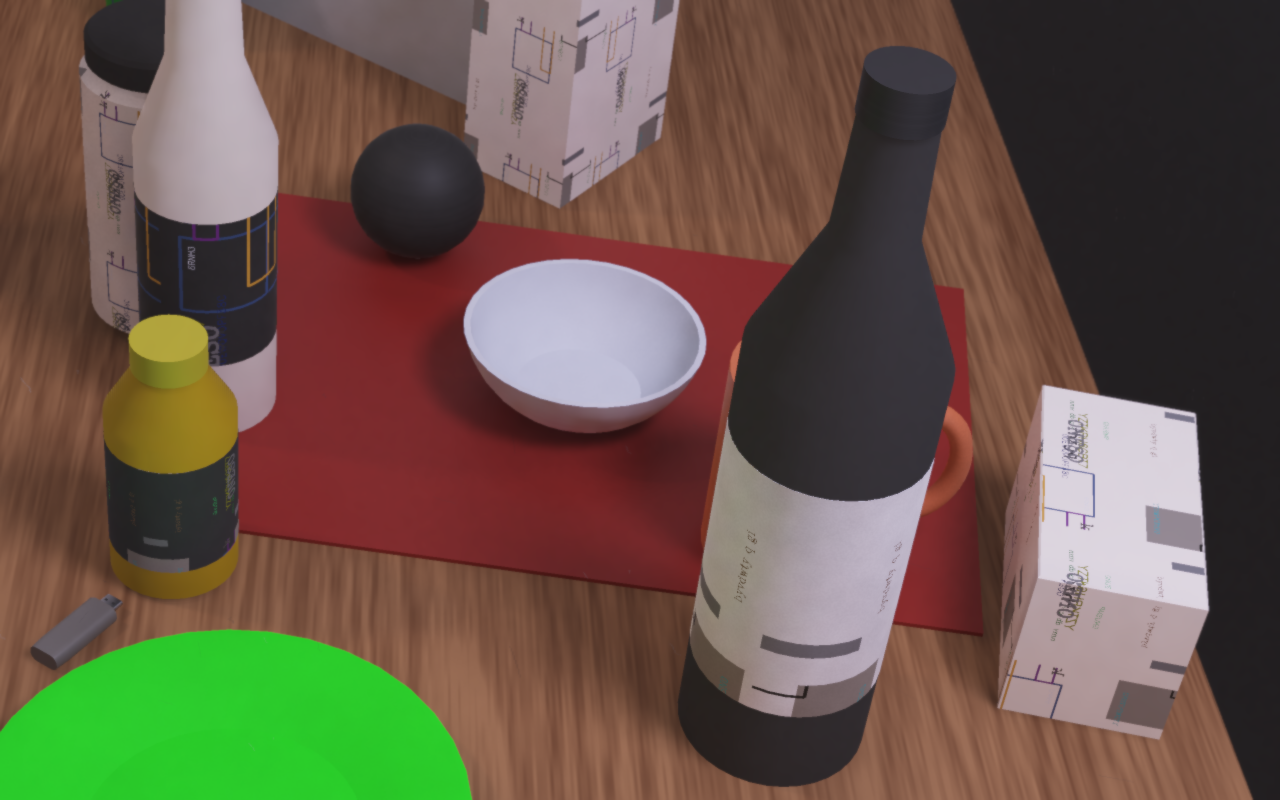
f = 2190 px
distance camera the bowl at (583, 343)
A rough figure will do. 41 inches.
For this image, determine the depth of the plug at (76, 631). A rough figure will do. 34 inches.
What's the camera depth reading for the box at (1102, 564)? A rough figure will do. 34 inches.
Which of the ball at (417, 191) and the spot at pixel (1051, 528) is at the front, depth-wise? The spot at pixel (1051, 528).
